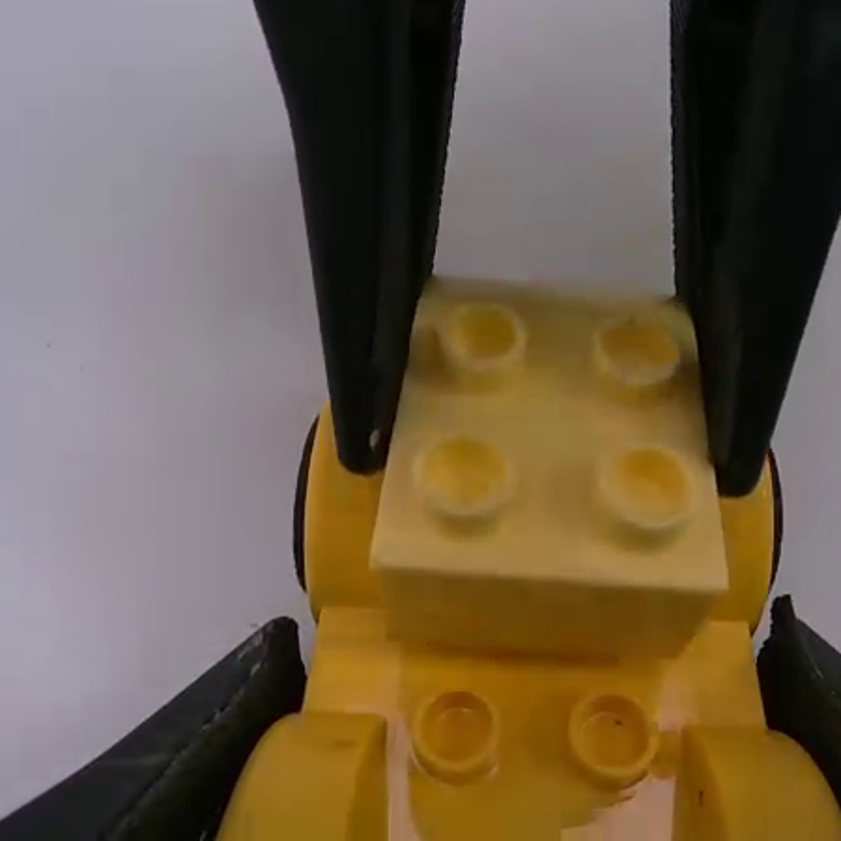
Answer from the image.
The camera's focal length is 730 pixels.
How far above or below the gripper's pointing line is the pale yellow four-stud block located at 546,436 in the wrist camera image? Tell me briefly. Nudge it 3.6 cm up.
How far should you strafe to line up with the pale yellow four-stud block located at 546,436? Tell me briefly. Just about 0.3 cm to the right.
